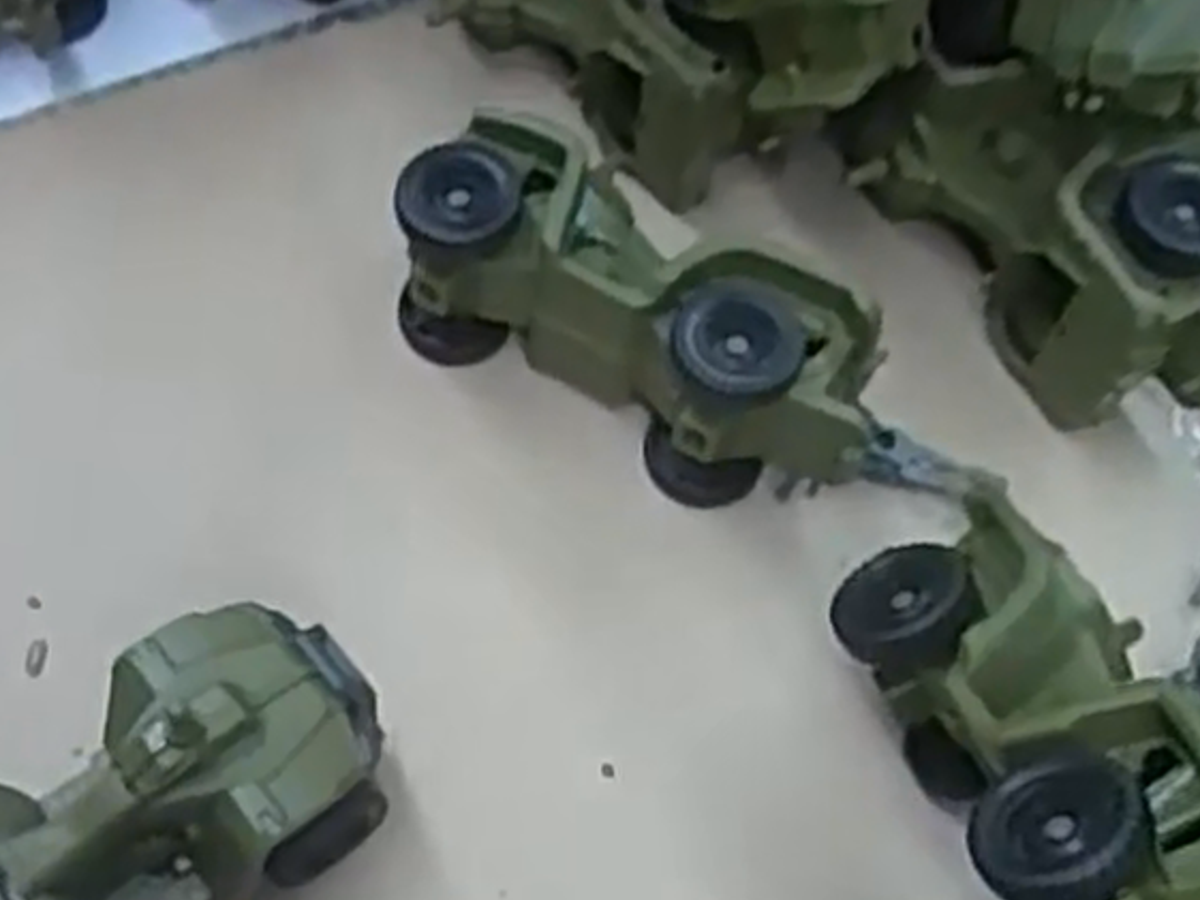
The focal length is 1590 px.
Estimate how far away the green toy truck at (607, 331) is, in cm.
58.6
